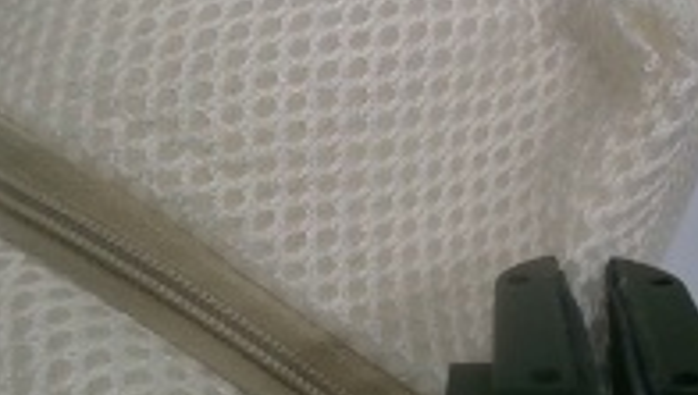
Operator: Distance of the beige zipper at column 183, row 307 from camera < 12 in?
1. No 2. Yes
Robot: 2
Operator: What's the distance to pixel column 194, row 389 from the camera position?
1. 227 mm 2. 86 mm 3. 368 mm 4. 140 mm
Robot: 4
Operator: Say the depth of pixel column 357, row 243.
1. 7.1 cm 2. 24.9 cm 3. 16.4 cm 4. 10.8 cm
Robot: 3
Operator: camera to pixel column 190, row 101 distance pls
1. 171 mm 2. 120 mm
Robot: 1
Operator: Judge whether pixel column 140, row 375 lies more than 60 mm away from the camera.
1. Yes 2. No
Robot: 1
